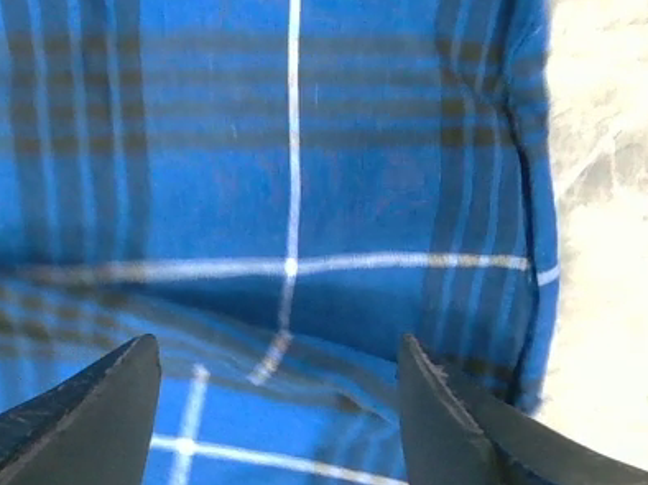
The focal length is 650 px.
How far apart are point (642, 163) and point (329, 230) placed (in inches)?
4.48

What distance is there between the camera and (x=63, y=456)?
89mm

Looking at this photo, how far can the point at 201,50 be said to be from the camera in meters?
0.19

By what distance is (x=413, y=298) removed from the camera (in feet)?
0.70

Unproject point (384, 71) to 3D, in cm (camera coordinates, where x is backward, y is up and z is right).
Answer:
(-19.5, 5.1, 1.8)

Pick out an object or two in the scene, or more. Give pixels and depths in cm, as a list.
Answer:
- blue cloth [254, 160]: 19.6 cm

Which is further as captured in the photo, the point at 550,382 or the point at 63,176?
the point at 550,382

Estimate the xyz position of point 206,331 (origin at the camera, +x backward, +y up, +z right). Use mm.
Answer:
(-193, -27, -36)

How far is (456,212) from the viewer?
20.3cm

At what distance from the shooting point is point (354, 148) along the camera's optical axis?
19.8 cm

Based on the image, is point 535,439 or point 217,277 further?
point 217,277

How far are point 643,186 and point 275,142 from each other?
0.431 ft

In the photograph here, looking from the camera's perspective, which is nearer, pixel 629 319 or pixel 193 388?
pixel 193 388

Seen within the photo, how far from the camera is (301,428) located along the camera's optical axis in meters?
0.22

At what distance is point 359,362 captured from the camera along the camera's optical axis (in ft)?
0.67

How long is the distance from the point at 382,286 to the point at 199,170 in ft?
0.22

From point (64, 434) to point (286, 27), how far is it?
137 millimetres

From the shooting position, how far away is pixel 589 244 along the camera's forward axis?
23.6 centimetres
